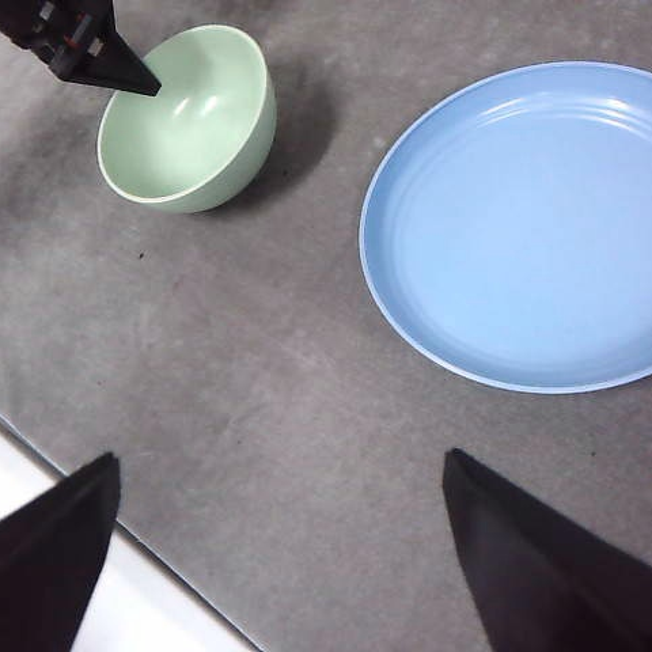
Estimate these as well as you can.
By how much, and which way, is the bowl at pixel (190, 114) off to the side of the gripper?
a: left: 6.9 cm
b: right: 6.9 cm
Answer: a: left: 6.9 cm
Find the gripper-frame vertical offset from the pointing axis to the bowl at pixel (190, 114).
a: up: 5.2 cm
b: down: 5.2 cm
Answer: a: up: 5.2 cm
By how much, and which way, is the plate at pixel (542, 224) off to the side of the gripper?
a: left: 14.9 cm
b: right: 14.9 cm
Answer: b: right: 14.9 cm
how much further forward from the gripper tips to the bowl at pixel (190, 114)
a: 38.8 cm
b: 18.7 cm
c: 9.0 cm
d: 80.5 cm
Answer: a: 38.8 cm
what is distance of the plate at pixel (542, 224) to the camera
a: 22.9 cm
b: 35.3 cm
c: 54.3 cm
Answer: b: 35.3 cm
